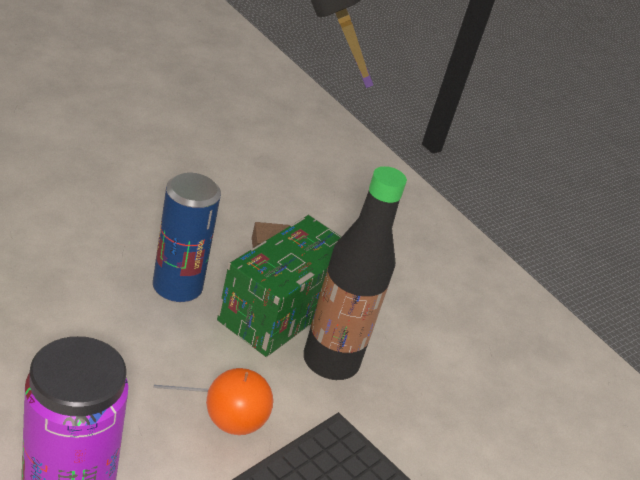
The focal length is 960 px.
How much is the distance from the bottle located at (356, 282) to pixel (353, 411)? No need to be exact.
138 mm
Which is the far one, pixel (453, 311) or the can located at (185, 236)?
pixel (453, 311)
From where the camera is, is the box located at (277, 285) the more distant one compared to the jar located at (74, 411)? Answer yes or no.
yes
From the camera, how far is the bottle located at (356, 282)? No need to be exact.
879 mm
